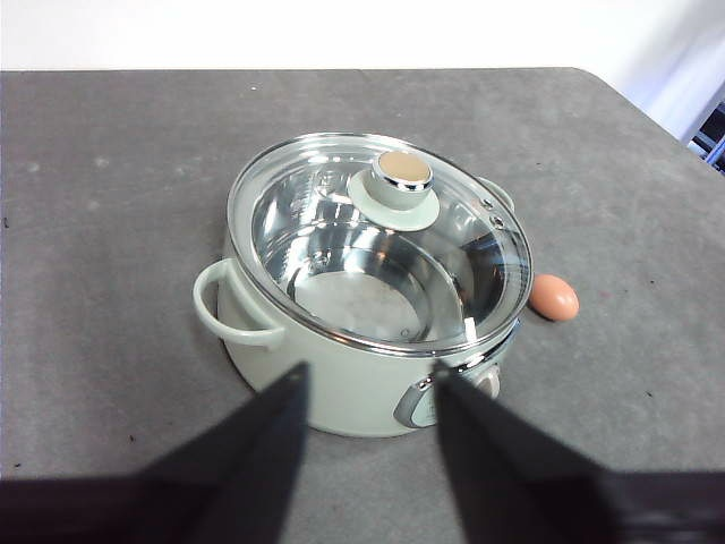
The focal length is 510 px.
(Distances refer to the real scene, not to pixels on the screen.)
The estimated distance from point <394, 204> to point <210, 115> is 17.0in.
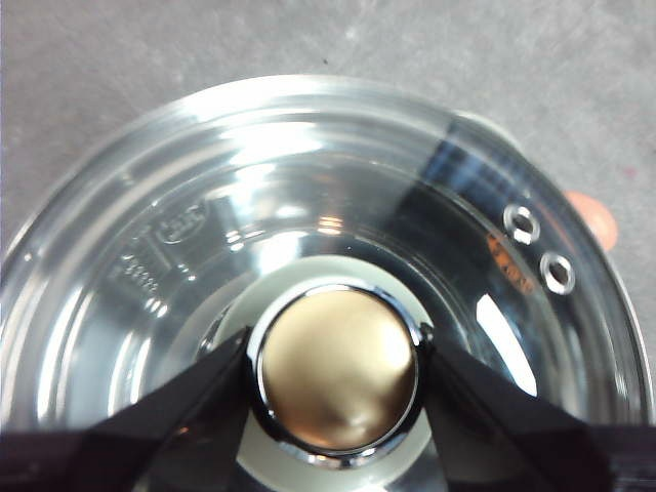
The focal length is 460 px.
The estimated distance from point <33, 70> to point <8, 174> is 3.8in.
